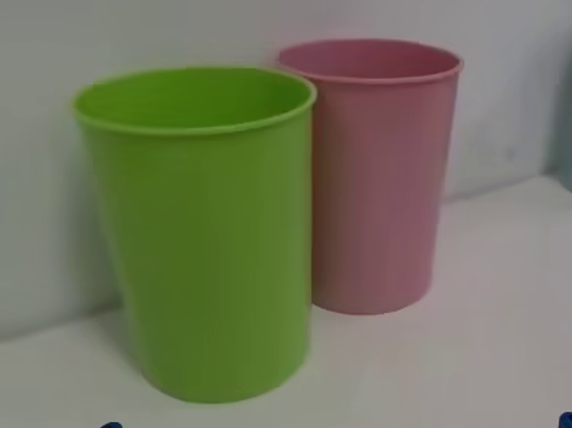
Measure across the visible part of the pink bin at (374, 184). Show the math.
Actual size ≈ 26.6 cm
Opposite edges: (368, 40), (368, 315)
Apparent size = 315 - 40 = 275 px
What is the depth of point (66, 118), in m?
0.456
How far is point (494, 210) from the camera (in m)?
0.734
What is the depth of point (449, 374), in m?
0.479
